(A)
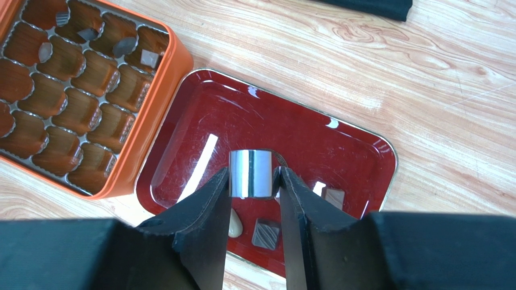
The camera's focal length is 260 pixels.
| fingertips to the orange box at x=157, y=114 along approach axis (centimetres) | 10.9 |
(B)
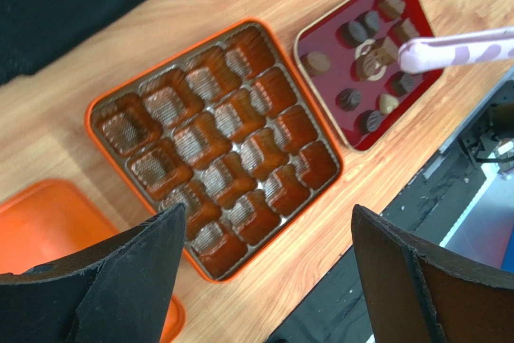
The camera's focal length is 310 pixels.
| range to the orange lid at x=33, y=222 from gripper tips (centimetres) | 22.1 |
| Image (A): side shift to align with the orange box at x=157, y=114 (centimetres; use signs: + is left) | +9.9 |
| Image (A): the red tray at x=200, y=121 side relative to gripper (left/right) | left |
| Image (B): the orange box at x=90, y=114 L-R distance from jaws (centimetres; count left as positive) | +13.2 |
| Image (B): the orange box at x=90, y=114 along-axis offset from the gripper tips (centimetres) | 9.5 |
